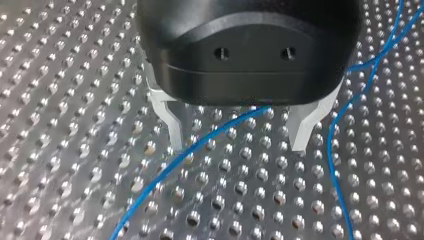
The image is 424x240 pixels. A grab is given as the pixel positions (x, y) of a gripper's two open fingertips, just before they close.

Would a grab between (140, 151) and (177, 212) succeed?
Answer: No

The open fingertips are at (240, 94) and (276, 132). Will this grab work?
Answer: No

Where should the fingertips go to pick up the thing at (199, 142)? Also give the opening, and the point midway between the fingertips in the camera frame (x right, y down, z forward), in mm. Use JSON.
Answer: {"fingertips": [[175, 136], [203, 164]], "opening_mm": 30, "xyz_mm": [-19, 16, 223]}

